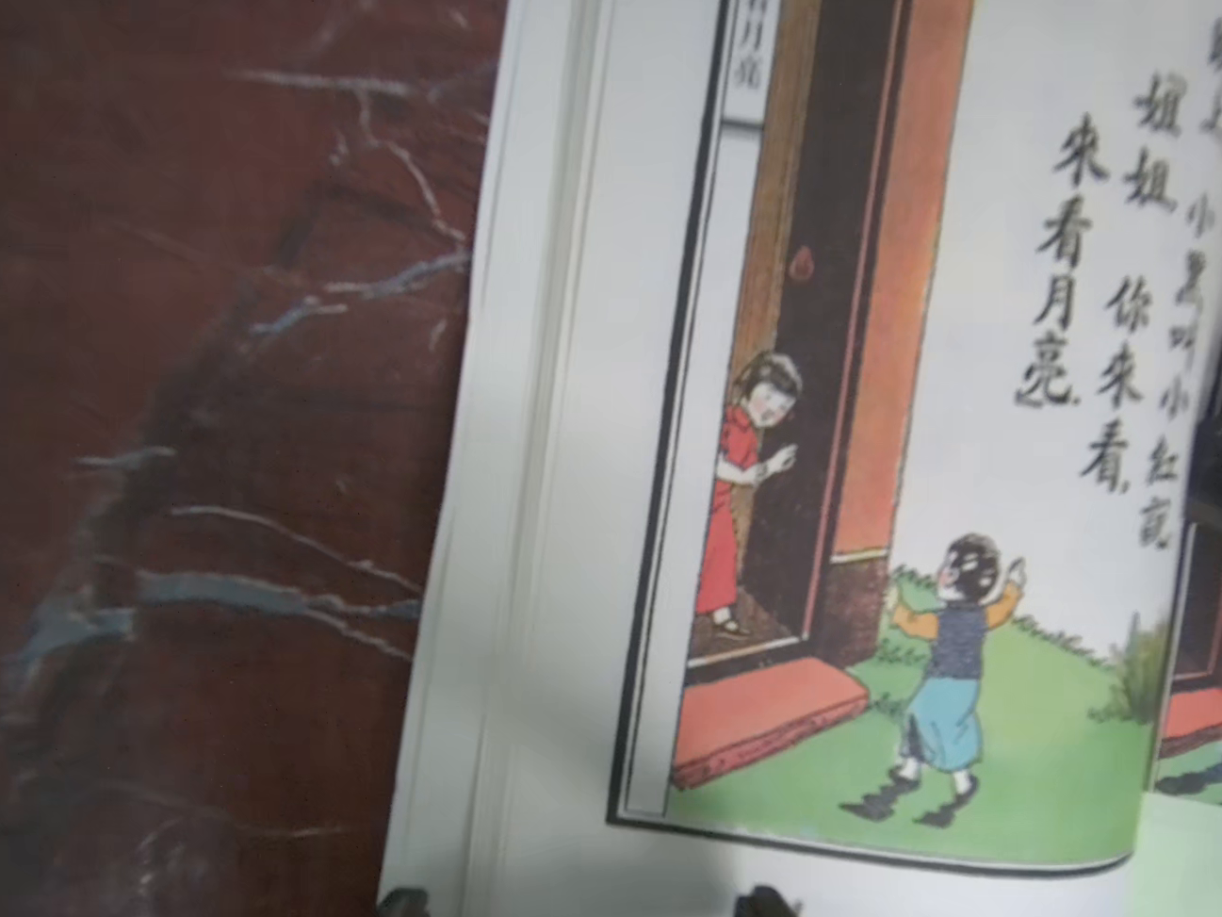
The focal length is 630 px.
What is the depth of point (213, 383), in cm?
9.2
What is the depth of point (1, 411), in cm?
8.5
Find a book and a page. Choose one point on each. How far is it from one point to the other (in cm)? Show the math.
Book: pixel (841, 640), depth ≈ 10.2 cm
Page: pixel (886, 255), depth ≈ 9.9 cm
Offset in the image plane ≈ 5.7 cm
Depth offset = 10.2 − 9.9 = 0.3 cm
Total distance = √(offset in the image plane² + depth offset²) = √(5.7² + 0.3²) = 5.7 cm
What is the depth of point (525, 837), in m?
0.101
